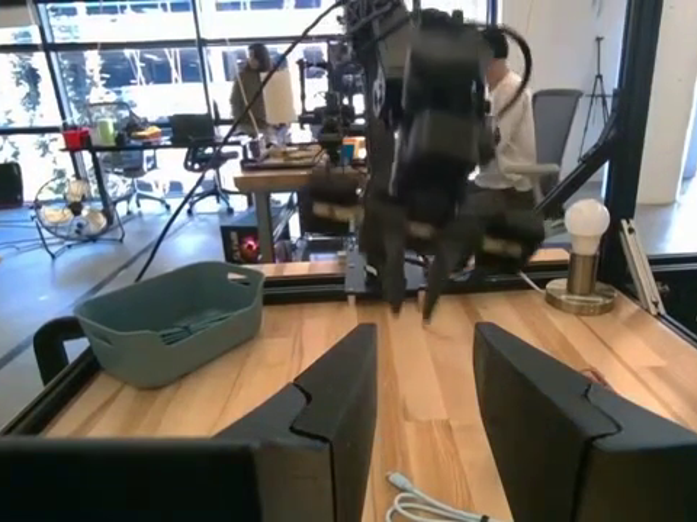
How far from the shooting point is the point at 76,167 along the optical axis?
150.99 inches

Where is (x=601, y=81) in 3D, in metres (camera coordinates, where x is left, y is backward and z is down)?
(-2.488, -4.422, -1.762)

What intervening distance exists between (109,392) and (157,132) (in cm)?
356.9

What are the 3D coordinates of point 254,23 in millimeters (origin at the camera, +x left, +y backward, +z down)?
(809, -4184, -2074)

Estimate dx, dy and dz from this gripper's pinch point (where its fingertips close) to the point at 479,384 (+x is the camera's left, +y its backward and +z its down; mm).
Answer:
(-9, 11, 6)

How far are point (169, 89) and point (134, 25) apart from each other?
573mm

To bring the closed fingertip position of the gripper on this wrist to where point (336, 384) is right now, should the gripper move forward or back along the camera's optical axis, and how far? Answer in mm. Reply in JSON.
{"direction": "back", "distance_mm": 34}

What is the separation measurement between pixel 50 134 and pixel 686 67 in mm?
5507

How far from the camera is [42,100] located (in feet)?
14.104

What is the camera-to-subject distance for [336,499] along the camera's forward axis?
6.2 cm

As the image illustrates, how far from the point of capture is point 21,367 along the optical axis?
227.6 centimetres

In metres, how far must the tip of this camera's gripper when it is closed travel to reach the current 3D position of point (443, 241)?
0.250

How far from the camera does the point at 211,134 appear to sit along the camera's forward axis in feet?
12.023

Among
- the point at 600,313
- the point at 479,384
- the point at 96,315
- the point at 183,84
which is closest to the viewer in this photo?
the point at 479,384

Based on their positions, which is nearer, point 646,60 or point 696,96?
point 646,60

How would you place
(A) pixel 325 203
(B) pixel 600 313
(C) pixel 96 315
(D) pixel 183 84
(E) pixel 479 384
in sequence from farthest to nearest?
(D) pixel 183 84, (B) pixel 600 313, (C) pixel 96 315, (A) pixel 325 203, (E) pixel 479 384

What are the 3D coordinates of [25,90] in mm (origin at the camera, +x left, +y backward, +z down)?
(2782, -4274, -1475)

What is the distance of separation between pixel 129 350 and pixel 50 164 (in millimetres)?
4665

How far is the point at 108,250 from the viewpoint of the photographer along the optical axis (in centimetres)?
392.0

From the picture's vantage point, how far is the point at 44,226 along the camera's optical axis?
384.9 cm

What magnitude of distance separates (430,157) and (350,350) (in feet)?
0.877

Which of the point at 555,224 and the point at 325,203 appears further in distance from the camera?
the point at 555,224

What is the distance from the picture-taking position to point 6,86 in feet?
13.991

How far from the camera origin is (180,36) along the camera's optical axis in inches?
165.52

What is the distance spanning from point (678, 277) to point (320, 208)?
657 mm

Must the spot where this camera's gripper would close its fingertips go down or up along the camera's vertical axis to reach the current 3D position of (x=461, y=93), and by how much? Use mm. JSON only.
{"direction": "up", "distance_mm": 143}
